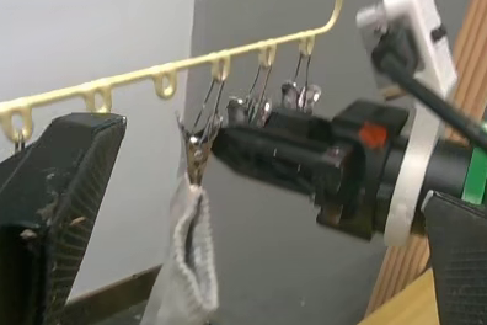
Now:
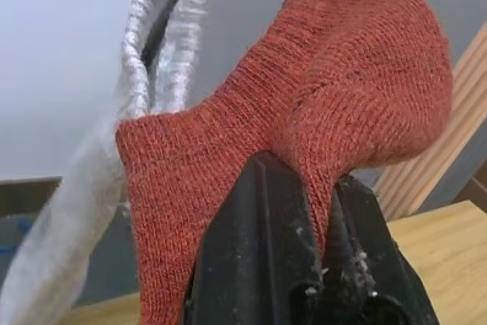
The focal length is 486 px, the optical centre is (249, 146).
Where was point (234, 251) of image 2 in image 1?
on the gripper
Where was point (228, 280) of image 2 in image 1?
on the gripper
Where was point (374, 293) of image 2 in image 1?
on the gripper
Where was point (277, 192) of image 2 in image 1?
on the gripper
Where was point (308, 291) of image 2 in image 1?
on the gripper
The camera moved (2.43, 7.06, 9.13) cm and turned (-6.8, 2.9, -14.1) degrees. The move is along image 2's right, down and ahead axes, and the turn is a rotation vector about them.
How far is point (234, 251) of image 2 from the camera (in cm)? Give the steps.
Match in image 1: it moves with the camera, so can't triangulate
Estimated depth ~ 6.5 cm
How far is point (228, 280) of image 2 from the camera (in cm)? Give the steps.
Match in image 1: it moves with the camera, so can't triangulate
Estimated depth ~ 6.2 cm
